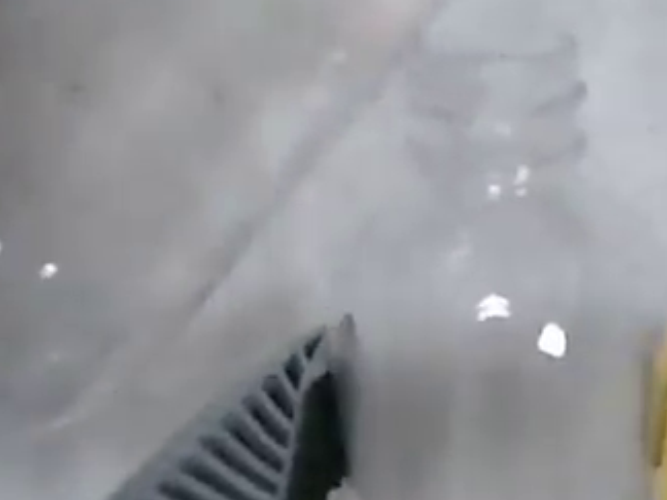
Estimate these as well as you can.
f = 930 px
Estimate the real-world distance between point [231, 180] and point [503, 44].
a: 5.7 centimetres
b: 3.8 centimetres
b
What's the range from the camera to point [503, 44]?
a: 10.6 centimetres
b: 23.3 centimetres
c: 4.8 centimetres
a
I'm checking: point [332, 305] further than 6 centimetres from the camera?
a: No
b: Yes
b
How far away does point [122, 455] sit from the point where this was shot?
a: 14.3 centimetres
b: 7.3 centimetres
a
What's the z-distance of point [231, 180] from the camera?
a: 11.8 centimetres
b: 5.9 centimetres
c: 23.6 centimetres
a
